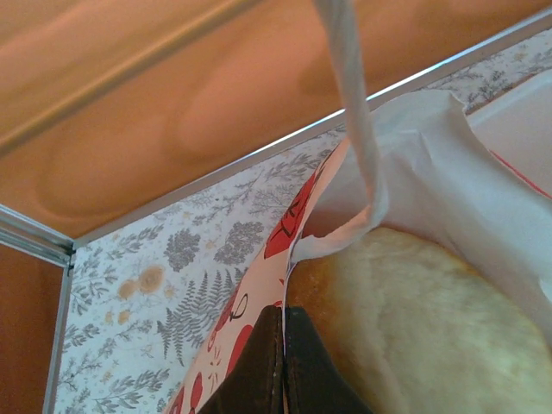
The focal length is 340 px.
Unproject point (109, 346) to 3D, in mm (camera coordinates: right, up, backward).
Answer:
(-216, -181, -431)

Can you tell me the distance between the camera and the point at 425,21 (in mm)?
420

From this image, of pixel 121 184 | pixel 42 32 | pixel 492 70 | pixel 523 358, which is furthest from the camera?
pixel 121 184

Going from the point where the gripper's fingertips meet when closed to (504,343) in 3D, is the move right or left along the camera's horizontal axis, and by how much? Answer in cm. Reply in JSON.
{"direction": "right", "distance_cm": 10.4}

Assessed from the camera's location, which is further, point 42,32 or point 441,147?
point 42,32

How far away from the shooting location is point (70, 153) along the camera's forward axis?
18.08 inches

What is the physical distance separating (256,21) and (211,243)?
0.276 metres

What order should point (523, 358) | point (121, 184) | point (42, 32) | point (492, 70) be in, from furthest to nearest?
1. point (121, 184)
2. point (492, 70)
3. point (42, 32)
4. point (523, 358)

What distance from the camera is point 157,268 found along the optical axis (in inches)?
18.25

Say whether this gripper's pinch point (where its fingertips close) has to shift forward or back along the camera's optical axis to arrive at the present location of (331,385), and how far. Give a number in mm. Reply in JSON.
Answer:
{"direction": "back", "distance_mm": 40}

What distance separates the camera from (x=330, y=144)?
0.451 metres

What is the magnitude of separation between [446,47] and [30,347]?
732 mm

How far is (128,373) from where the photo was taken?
1.316ft

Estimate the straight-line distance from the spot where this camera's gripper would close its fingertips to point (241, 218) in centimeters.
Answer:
35.8

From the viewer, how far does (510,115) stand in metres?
0.370

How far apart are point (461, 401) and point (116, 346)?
0.413 m

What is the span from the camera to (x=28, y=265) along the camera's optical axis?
542 millimetres

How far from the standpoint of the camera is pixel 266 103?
0.467m

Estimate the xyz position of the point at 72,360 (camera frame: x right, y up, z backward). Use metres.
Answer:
(-0.272, -0.205, -0.443)

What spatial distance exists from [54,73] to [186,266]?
272 mm

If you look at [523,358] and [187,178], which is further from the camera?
[187,178]

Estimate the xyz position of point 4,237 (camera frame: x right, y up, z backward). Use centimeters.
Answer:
(-42.0, -4.9, -51.4)

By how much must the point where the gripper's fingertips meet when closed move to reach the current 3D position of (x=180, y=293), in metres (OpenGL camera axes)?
(-0.124, -0.079, -0.333)

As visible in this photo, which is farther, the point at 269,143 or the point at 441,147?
the point at 269,143

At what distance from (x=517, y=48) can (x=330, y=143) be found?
0.833 ft

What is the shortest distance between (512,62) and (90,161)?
1.866 ft

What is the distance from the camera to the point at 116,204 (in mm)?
556
